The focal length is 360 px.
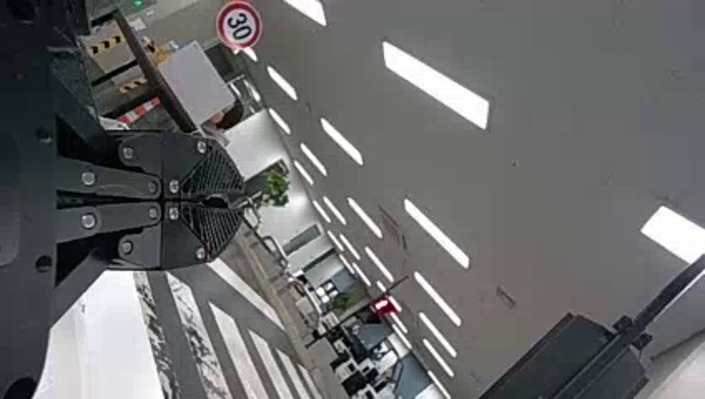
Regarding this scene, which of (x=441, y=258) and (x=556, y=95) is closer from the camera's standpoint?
(x=556, y=95)

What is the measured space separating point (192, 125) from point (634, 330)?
2.14m

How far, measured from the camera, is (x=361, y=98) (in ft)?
15.29

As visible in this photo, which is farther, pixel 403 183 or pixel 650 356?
pixel 403 183

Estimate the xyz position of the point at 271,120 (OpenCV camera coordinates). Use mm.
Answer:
(-1820, -1632, 7611)

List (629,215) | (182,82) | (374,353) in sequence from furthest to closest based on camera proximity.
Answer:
(374,353) → (629,215) → (182,82)

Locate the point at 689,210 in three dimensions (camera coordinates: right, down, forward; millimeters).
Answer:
(1705, 64, 1845)

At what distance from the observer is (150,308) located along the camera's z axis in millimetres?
2479

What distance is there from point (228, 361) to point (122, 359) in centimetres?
301.9

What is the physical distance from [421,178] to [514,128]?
184.7cm

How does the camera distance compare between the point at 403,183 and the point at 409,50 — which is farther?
the point at 403,183

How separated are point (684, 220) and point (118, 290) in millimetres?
2410

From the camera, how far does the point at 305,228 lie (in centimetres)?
776.9

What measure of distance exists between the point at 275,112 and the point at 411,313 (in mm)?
5219

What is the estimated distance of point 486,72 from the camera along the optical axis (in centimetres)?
257.8

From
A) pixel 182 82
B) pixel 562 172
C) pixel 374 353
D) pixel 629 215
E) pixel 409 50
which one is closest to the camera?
pixel 182 82

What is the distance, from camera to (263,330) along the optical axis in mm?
5239

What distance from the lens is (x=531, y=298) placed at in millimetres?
3712

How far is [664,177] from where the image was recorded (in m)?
1.87

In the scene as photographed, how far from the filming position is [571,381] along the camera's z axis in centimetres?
133.7

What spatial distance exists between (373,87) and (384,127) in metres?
0.53

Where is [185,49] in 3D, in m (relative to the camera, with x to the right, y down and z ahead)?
(-0.874, -0.754, 1.815)

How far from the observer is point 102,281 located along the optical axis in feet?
1.91
